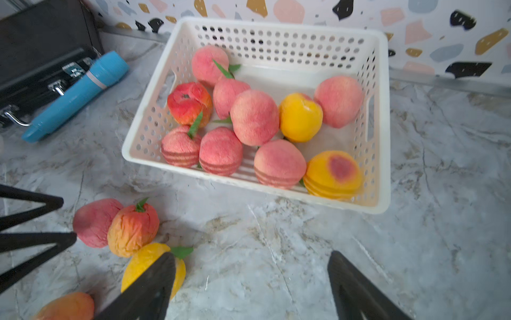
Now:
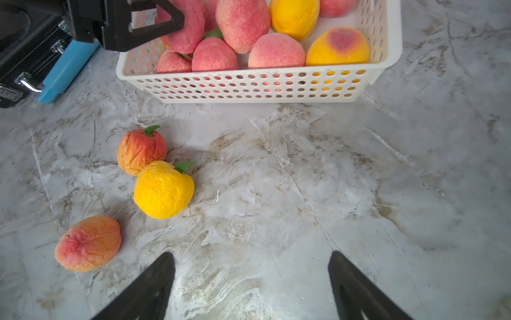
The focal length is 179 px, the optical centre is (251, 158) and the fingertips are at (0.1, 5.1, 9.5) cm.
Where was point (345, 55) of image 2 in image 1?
[342, 184]
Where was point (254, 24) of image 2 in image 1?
[266, 129]
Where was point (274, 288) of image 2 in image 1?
out of view
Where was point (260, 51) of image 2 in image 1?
[267, 160]
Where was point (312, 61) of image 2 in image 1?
[312, 176]
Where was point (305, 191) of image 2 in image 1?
[294, 292]
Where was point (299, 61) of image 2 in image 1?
[301, 175]
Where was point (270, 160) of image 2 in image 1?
[263, 253]
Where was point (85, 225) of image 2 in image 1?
[57, 313]
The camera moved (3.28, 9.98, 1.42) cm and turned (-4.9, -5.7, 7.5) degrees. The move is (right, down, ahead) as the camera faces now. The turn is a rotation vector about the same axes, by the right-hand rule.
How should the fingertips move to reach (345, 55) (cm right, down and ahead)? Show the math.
Match in image 1: (342, 184)
Lens distortion: small, but non-square pixels can throw off triangulation
Depth by eye ≈ 19.6 cm
Right of the camera ≈ 10.3 cm
Down from the camera ≈ -10.5 cm
Offset = (right, down, depth) − fingertips = (10.3, -10.5, 19.6) − (0.1, 5.1, 9.5) = (10.2, -15.6, 10.1) cm
Is that point where the fingertips would close? no
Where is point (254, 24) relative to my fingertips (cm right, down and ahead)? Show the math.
Match in image 1: (266, 129)
Lens distortion: small, but non-square pixels can throw off triangulation
Depth by eye ≈ 23.5 cm
Right of the camera ≈ 0.4 cm
Down from the camera ≈ -16.4 cm
Offset = (right, down, depth) − fingertips = (0.4, -16.4, 23.5) − (0.1, 5.1, 9.5) = (0.3, -21.5, 14.0) cm
Is that point where the fingertips would close? no
